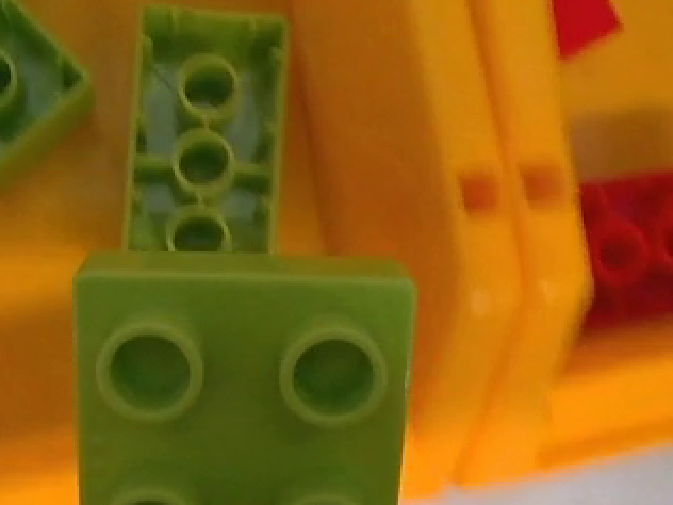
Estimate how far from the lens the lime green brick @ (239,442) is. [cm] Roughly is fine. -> ~8 centimeters
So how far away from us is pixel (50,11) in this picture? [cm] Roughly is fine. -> ~19 centimeters
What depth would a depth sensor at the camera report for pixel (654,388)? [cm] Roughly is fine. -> ~17 centimeters
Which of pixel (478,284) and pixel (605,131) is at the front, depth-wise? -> pixel (478,284)
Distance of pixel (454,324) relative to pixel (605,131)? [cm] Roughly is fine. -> ~11 centimeters
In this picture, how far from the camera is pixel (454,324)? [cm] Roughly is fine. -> ~13 centimeters
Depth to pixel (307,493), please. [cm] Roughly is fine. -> ~7 centimeters
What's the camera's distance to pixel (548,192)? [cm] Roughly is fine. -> ~13 centimeters
